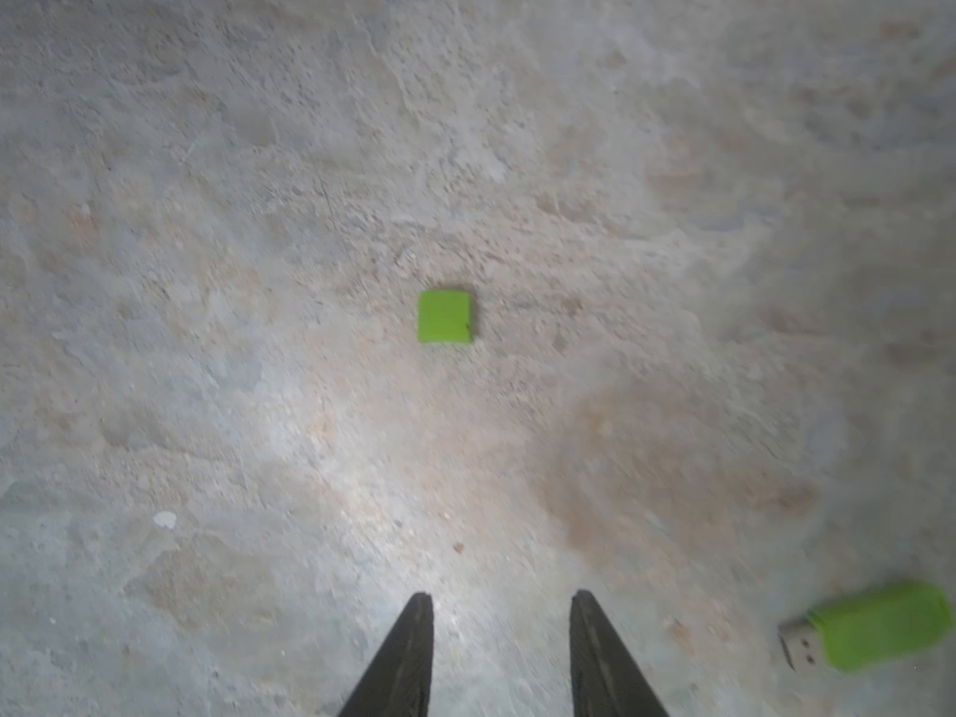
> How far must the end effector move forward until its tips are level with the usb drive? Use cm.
~2.8 cm
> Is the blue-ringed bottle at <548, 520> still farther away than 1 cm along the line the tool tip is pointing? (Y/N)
I don't see any blue-ringed bottle in this image.
